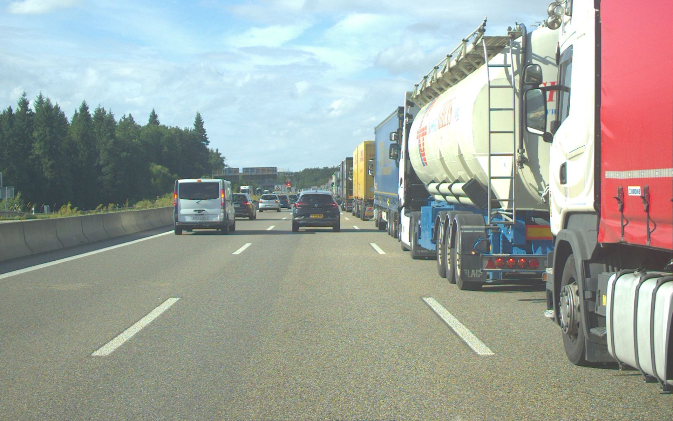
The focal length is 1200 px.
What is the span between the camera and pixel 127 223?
41.5 metres

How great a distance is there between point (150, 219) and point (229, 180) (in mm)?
6926

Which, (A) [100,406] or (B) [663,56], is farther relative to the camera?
(A) [100,406]

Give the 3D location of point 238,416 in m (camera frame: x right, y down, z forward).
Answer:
(-0.65, 1.43, 8.23)

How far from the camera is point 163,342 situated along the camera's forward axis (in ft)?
39.6

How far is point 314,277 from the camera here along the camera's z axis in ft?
69.4

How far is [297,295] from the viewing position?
57.6 feet

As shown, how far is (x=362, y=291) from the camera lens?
60.2ft

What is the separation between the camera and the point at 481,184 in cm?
1776

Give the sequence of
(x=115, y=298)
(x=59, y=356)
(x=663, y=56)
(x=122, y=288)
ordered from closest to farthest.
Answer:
(x=663, y=56) < (x=59, y=356) < (x=115, y=298) < (x=122, y=288)

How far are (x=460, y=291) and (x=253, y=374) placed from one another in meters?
8.48

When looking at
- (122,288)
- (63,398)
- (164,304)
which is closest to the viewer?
(63,398)

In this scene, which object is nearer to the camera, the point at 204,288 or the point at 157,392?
the point at 157,392

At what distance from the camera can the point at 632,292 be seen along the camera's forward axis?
8493mm

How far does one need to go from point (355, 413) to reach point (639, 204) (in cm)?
239

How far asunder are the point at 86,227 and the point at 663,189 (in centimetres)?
2882

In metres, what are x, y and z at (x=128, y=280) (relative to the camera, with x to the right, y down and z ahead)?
(-3.51, 1.25, 20.45)

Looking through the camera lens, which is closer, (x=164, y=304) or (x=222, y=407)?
(x=222, y=407)

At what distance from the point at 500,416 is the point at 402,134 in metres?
23.0

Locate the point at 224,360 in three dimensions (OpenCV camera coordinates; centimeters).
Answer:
(-99, 138, 1081)

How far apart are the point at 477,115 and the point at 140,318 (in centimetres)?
580

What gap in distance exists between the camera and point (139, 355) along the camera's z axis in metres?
11.2

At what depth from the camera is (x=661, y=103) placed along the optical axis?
753cm
